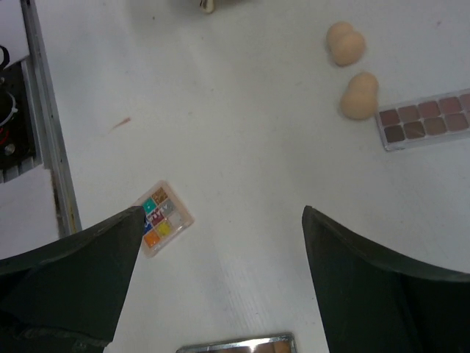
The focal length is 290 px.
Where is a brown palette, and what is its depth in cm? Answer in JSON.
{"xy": [439, 118], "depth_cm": 31.2}
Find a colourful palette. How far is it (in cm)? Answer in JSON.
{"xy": [169, 217], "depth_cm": 36.5}
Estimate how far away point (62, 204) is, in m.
0.421
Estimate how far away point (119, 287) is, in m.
0.122
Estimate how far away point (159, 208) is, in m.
0.371
